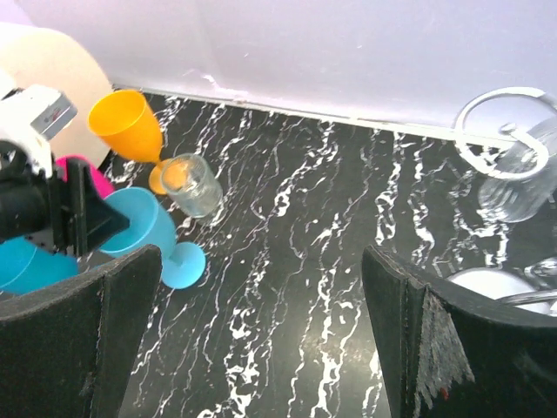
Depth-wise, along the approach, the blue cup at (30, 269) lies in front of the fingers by 11.5 cm.
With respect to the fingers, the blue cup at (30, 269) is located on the left.
